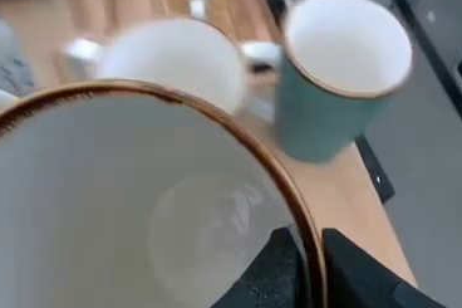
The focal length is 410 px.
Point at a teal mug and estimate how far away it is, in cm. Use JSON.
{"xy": [340, 59], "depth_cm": 29.0}
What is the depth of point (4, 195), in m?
0.112
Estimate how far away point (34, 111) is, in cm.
10.5
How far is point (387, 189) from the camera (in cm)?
95.4
